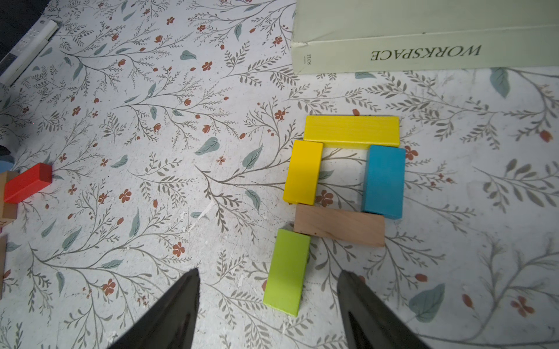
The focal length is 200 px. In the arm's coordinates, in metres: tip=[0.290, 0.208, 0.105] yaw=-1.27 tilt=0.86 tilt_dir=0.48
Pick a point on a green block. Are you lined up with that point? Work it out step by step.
Green block: at (287, 272)
Going straight down, the gripper lands at: (291, 271)
Gap right in the picture ≈ -0.003 m
Gap up in the picture ≈ 0.000 m
Picture right, in the arm's axes = (cos(yaw), sin(yaw)) = (cos(-1.27), sin(-1.27)) = (0.296, -0.955)
Picture up, in the arm's axes = (-sin(yaw), cos(yaw)) = (0.955, 0.296)
Move = gap right × picture right + gap up × picture up = -0.003 × (0.296, -0.955) + 0.000 × (0.955, 0.296) = (-0.001, 0.003) m
Target = tip + move = (0.290, 0.208) + (-0.001, 0.003) = (0.289, 0.211) m
Distance to move = √((-0.001)² + 0.003²) = 0.003 m
Lined up (within 0.02 m)? 0.003 < 0.02, so yes
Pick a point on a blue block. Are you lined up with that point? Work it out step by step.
Blue block: at (383, 181)
Going straight down, the gripper lands at: (291, 271)
Gap right in the picture ≈ 0.086 m
Gap up in the picture ≈ 0.071 m
Picture right, in the arm's axes = (cos(yaw), sin(yaw)) = (cos(-1.27), sin(-1.27)) = (0.296, -0.955)
Picture up, in the arm's axes = (-sin(yaw), cos(yaw)) = (0.955, 0.296)
Move = gap right × picture right + gap up × picture up = 0.086 × (0.296, -0.955) + 0.071 × (0.955, 0.296) = (0.093, -0.061) m
Target = tip + move = (0.290, 0.208) + (0.093, -0.061) = (0.383, 0.147) m
Distance to move = √(0.093² + (-0.061)²) = 0.111 m
Lined up (within 0.02 m)? 0.111 ≥ 0.02, so no
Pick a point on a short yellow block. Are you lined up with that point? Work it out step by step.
Short yellow block: at (302, 172)
Going straight down, the gripper lands at: (291, 271)
Gap right in the picture ≈ 0.013 m
Gap up in the picture ≈ 0.084 m
Picture right, in the arm's axes = (cos(yaw), sin(yaw)) = (cos(-1.27), sin(-1.27)) = (0.296, -0.955)
Picture up, in the arm's axes = (-sin(yaw), cos(yaw)) = (0.955, 0.296)
Move = gap right × picture right + gap up × picture up = 0.013 × (0.296, -0.955) + 0.084 × (0.955, 0.296) = (0.084, 0.012) m
Target = tip + move = (0.290, 0.208) + (0.084, 0.012) = (0.374, 0.220) m
Distance to move = √(0.084² + 0.012²) = 0.085 m
Lined up (within 0.02 m)? 0.085 ≥ 0.02, so no
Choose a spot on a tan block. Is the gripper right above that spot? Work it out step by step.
Tan block: at (338, 224)
Going straight down, the gripper lands at: (291, 271)
Gap right in the picture ≈ 0.044 m
Gap up in the picture ≈ 0.036 m
Picture right, in the arm's axes = (cos(yaw), sin(yaw)) = (cos(-1.27), sin(-1.27)) = (0.296, -0.955)
Picture up, in the arm's axes = (-sin(yaw), cos(yaw)) = (0.955, 0.296)
Move = gap right × picture right + gap up × picture up = 0.044 × (0.296, -0.955) + 0.036 × (0.955, 0.296) = (0.047, -0.031) m
Target = tip + move = (0.290, 0.208) + (0.047, -0.031) = (0.337, 0.177) m
Distance to move = √(0.047² + (-0.031)²) = 0.056 m
Lined up (within 0.02 m)? 0.056 ≥ 0.02, so no
